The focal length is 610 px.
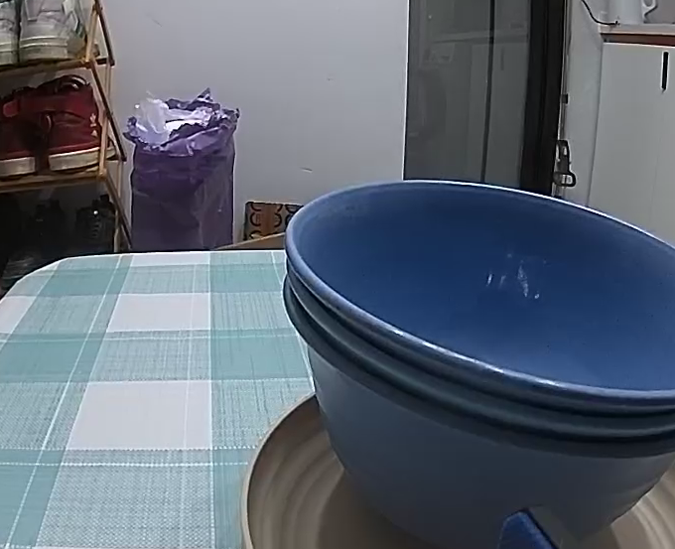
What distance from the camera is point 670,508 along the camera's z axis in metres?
0.229

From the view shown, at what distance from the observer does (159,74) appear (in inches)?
48.87

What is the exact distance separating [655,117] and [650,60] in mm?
196

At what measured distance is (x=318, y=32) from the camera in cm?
127.3

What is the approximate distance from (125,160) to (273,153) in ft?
1.071

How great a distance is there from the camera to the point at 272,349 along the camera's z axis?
1.335ft

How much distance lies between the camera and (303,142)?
1.348 meters

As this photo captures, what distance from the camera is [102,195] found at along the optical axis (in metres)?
1.243

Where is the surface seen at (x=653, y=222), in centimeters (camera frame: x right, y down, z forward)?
(104.9, -18.8, 182.1)

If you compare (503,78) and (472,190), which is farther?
(503,78)

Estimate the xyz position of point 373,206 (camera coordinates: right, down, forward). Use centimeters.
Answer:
(1.6, -2.9, 26.2)

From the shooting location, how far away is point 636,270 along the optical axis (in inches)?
9.63

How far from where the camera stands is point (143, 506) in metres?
0.246

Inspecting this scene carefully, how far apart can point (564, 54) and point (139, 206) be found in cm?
168.1

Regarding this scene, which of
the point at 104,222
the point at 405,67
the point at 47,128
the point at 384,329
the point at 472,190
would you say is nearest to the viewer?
the point at 384,329

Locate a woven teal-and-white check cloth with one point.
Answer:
(91, 429)

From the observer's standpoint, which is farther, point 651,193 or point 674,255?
point 651,193

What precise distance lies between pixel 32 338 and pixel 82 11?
83.6 centimetres
